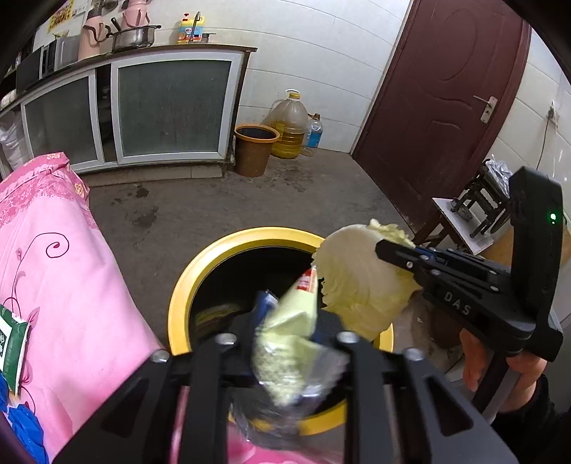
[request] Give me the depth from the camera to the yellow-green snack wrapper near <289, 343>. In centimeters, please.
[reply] Looks like 7.9 cm.
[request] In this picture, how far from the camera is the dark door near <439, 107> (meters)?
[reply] It's about 0.945 m away.
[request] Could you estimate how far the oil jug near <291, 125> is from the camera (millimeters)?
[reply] I'd estimate 1364 mm.
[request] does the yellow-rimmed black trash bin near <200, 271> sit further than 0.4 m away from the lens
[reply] No.
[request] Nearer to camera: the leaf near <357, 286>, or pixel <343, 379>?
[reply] Pixel <343, 379>, by the look of it.
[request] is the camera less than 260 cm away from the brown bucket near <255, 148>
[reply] Yes.
